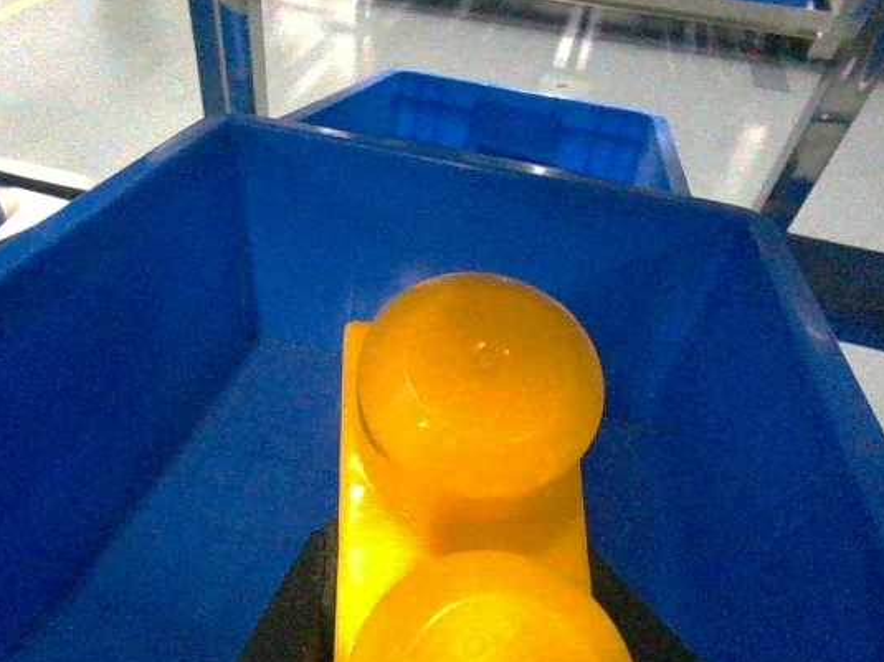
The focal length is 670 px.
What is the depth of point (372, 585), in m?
0.070
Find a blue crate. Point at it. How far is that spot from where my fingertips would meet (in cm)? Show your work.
Where the fingertips would meet: pixel (436, 555), depth ≈ 10.0 cm
Blue crate: pixel (615, 144), depth ≈ 77.5 cm
Forward = object depth - fingertip depth = 77.5 - 10.0 = 67.5 cm
Right of the fingertips ≈ 26.9 cm
Down from the fingertips ≈ -33.2 cm
Straight-line distance = sqrt(forward^2 + right^2 + down^2) = sqrt(67.5^2 + 26.9^2 + (-33.2)^2) = 79.9 cm
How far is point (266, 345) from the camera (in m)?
0.521
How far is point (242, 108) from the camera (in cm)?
84.8
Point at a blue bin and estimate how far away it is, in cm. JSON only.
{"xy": [68, 609], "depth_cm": 33.9}
